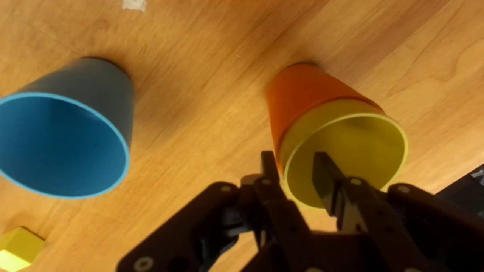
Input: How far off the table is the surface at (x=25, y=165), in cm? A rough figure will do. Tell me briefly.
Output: Relative to the table, the height of the surface at (x=25, y=165) is 7 centimeters.
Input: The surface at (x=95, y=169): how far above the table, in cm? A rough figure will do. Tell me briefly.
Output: Relative to the table, the height of the surface at (x=95, y=169) is 6 centimeters.
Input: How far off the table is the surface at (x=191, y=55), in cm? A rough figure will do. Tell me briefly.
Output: The surface at (x=191, y=55) is 0 centimeters above the table.
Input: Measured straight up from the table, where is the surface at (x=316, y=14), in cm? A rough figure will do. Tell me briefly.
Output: The surface at (x=316, y=14) is 0 centimeters above the table.
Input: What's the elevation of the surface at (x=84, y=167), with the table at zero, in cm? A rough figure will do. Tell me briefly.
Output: The surface at (x=84, y=167) is 6 centimeters above the table.
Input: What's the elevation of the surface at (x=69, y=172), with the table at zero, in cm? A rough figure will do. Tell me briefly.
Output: Relative to the table, the height of the surface at (x=69, y=172) is 7 centimeters.
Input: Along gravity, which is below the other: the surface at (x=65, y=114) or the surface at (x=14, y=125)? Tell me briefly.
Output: The one that's lower is the surface at (x=65, y=114).
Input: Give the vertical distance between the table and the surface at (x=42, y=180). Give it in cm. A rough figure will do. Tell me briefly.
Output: Relative to the table, the height of the surface at (x=42, y=180) is 8 centimeters.
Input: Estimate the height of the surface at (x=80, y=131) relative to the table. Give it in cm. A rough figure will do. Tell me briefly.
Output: The surface at (x=80, y=131) is 2 centimeters above the table.
